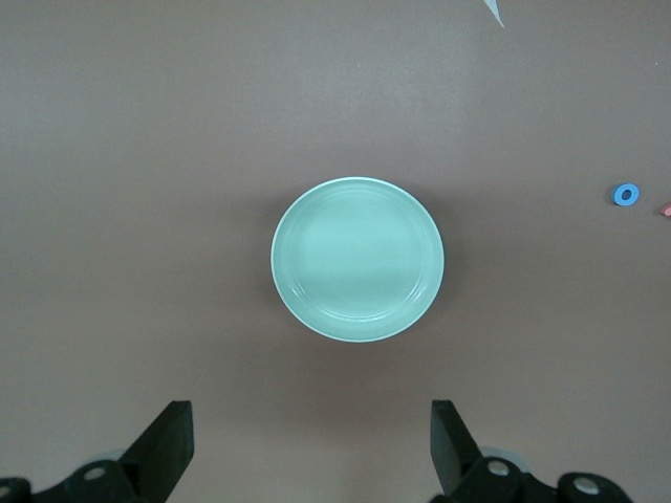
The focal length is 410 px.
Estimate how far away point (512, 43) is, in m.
0.413
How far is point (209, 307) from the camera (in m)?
0.518
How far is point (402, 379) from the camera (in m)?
0.528
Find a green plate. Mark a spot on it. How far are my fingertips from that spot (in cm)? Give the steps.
Where the fingertips would meet: at (313, 409), depth ≈ 16.4 cm
Green plate: at (358, 259), depth ≈ 48.4 cm
Ahead = object depth - fingertip depth = 48.4 - 16.4 = 32.0 cm
Right of the fingertips ≈ 3.3 cm
Down from the fingertips ≈ -5.8 cm
Distance = √(ahead² + right² + down²) = √(32.0² + 3.3² + (-5.8)²) = 32.7 cm
